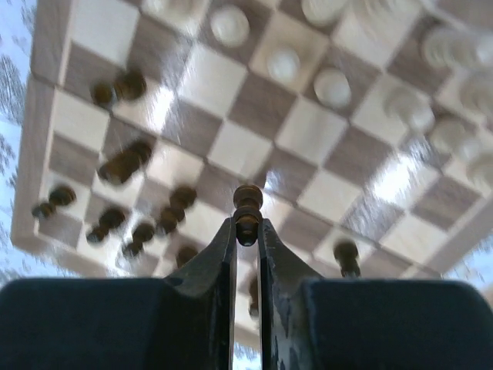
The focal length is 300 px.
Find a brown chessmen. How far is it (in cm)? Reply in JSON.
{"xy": [62, 196], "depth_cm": 19.8}
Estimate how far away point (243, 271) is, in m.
0.22
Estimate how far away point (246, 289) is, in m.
0.23
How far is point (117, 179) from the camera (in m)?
0.15
